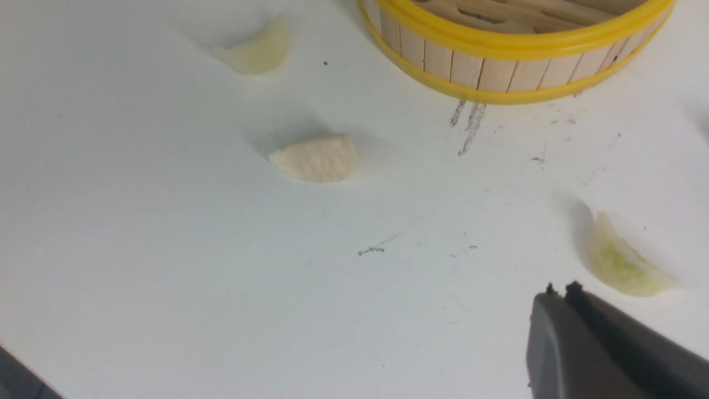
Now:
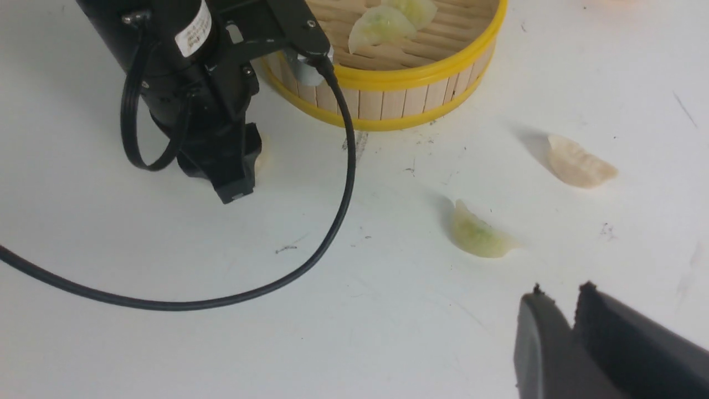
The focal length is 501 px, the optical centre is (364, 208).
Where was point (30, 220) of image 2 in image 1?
[96, 186]
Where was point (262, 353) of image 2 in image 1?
[336, 378]
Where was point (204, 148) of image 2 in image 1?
moved
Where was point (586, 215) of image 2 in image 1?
out of view
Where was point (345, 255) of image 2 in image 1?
[442, 268]
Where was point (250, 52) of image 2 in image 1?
moved
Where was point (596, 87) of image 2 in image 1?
out of view
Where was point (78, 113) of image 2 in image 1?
[147, 58]
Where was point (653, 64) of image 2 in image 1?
out of view
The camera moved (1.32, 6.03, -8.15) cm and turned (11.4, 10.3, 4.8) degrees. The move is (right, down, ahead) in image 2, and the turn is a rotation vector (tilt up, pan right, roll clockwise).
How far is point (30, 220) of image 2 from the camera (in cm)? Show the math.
Same point in image 1: (96, 186)
Lens distortion: small
With the camera's turn undone = (96, 186) rotated by (-11.4, -10.3, -4.8) degrees = (-36, 320)
Shift in y = 320 - 220 = 100 px
Pixels from centre = 320 - 208 = 112 px
Depth = (focal length * move down - pixels from centre * move ahead) / shift = (501 * 6.03 - 112 * (-8.15)) / 100 = (3021.03 - (-912.8)) / 100 = 3933.83 / 100 = 39.3 cm
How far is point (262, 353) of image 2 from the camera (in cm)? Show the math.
Same point in image 1: (336, 378)
Lens distortion: small
With the camera's turn undone = (336, 378) rotated by (-11.4, -10.3, -4.8) degrees = (257, 511)
Shift in y = 511 - 353 = 158 px
Pixels from centre = 511 - 208 = 303 px
Depth = (focal length * move down - pixels from centre * move ahead) / shift = (501 * 6.03 - 303 * (-8.15)) / 158 = (3021.03 - (-2469.45)) / 158 = 5490.48 / 158 = 34.7 cm
